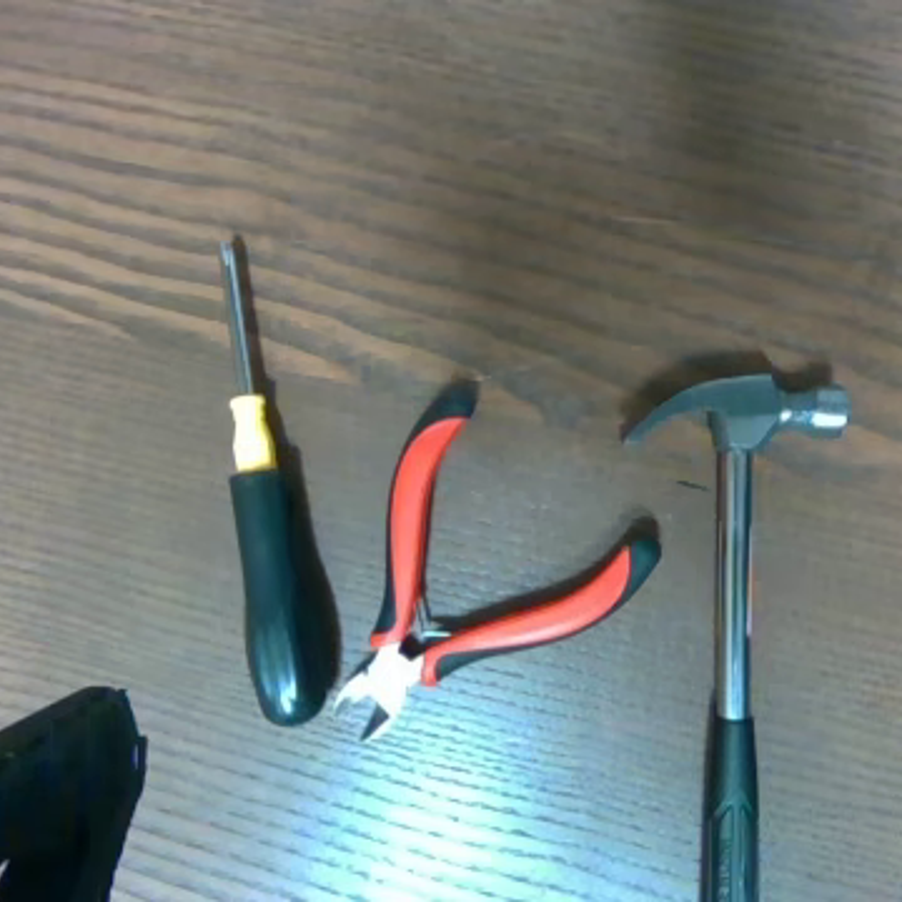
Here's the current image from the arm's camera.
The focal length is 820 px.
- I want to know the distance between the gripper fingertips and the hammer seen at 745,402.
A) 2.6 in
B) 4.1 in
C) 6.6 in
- C
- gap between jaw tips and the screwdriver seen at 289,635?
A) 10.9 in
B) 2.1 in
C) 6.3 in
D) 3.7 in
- C
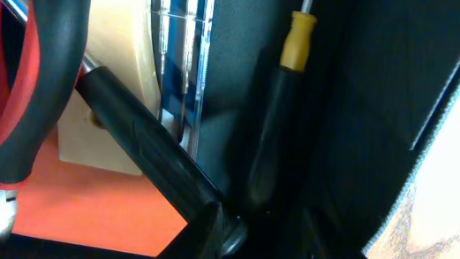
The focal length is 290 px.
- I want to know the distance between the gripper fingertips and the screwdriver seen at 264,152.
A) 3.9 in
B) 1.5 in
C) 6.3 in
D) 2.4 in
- B
